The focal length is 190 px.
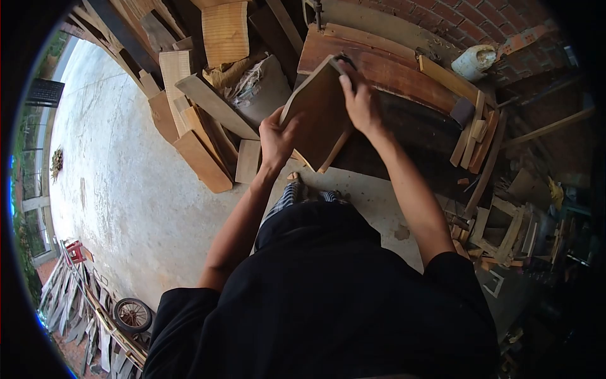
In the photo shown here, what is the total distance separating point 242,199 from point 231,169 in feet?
3.24

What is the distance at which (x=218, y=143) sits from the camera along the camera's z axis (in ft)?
3.45

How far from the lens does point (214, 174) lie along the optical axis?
116.9 cm

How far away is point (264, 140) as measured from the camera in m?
0.33

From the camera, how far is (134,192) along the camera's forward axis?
1343mm

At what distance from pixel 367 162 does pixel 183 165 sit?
1366mm

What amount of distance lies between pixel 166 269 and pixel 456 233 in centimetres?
268.7

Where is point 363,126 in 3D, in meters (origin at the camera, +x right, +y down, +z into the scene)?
(0.097, -0.117, 0.324)

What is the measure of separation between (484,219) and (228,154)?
2.13 meters

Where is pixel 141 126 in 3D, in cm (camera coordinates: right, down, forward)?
(-158.9, -61.2, 124.7)

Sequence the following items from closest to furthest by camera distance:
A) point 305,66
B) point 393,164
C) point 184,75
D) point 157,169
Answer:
point 393,164 → point 305,66 → point 184,75 → point 157,169

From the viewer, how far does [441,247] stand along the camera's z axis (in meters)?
0.24

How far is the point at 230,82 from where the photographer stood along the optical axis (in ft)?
2.57

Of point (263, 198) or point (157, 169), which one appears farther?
point (157, 169)

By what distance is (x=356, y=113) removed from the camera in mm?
318

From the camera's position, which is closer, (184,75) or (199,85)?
(199,85)

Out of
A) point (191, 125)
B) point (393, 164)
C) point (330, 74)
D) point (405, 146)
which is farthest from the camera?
point (191, 125)

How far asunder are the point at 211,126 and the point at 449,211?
1789 mm

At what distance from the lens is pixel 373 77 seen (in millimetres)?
513

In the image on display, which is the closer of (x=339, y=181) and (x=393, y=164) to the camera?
(x=393, y=164)

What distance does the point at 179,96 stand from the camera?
79.6 centimetres

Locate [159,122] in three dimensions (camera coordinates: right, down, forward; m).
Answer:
(-1.067, -0.491, 1.012)

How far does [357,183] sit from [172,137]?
1.37m
